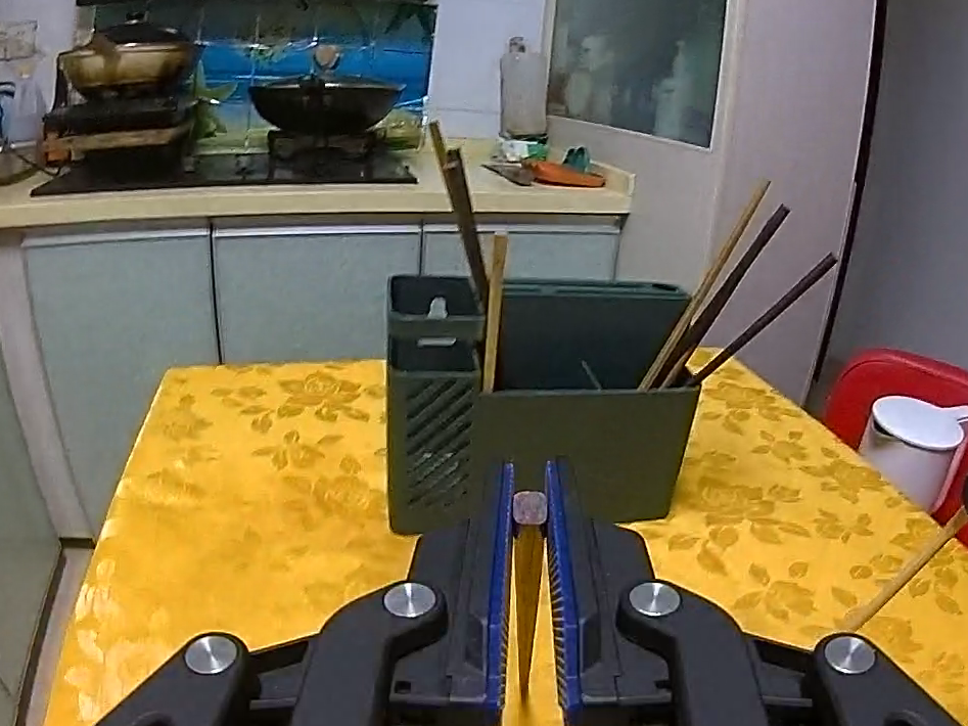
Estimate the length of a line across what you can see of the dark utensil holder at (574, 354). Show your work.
Real span ≈ 20.4 cm
Opposite edges: (387, 403), (696, 403)
Apparent span = 696 - 387 = 309 px
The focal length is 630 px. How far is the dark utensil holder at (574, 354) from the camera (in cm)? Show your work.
Distance from the camera = focal length * real span / apparent span = 630 * 20.4 / 309 = 41.6 cm
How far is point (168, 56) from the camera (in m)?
0.994
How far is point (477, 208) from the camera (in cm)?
108.1
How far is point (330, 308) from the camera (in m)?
1.068
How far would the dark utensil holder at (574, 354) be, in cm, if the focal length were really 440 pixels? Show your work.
Distance from the camera = focal length * real span / apparent span = 440 * 20.4 / 309 = 29.0 cm
